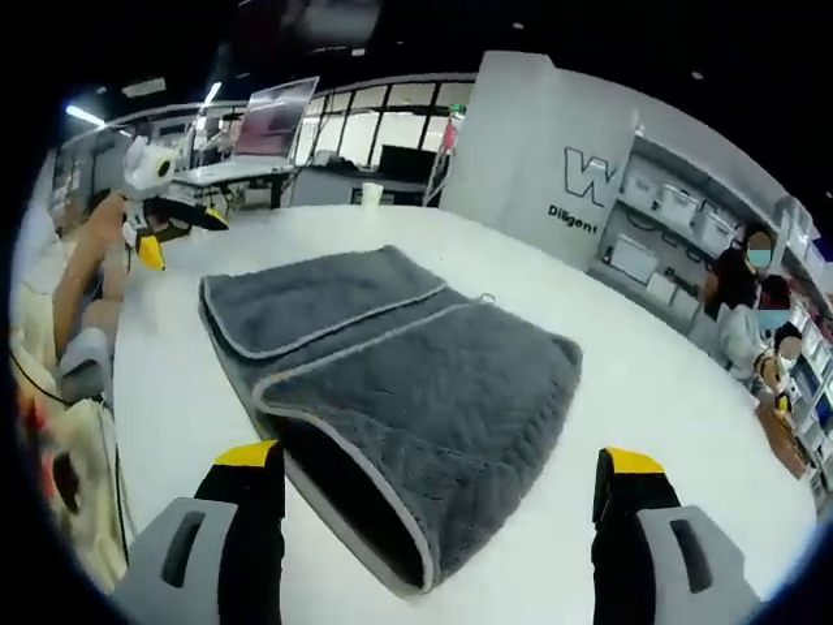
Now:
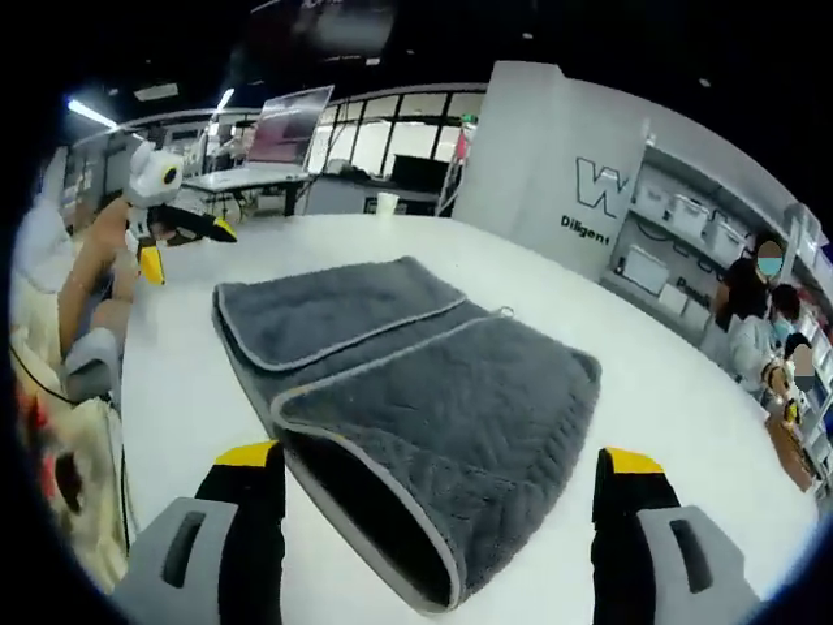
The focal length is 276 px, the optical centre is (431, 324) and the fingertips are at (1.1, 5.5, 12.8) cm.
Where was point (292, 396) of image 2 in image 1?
[272, 382]
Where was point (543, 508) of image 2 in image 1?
[518, 490]
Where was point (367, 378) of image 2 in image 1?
[346, 363]
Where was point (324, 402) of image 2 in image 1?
[304, 388]
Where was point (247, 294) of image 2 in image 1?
[232, 286]
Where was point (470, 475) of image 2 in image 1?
[442, 456]
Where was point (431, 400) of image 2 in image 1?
[410, 388]
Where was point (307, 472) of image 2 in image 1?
[287, 454]
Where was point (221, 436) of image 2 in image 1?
[208, 423]
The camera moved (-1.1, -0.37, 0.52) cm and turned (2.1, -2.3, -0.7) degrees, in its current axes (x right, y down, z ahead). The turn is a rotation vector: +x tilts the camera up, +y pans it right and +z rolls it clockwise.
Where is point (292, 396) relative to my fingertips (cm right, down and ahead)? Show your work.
In image 1: (272, 382)
Lens distortion: too large to triangulate
Depth by eye ≈ 17.8 cm
Right of the camera ≈ -10.2 cm
Down from the camera ≈ 5.3 cm
Offset = (right, down, depth) - fingertips = (-10.2, 5.3, 17.8) - (1.1, 5.5, 12.8) = (-11.3, -0.2, 5.0) cm
Between the fingers? no
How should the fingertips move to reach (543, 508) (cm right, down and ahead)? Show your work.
In image 1: (518, 490)
Lens distortion: too large to triangulate
Depth by eye ≈ 14.9 cm
Right of the camera ≈ 7.8 cm
Down from the camera ≈ 12.8 cm
Offset = (right, down, depth) - fingertips = (7.8, 12.8, 14.9) - (1.1, 5.5, 12.8) = (6.7, 7.3, 2.1) cm
Between the fingers? no
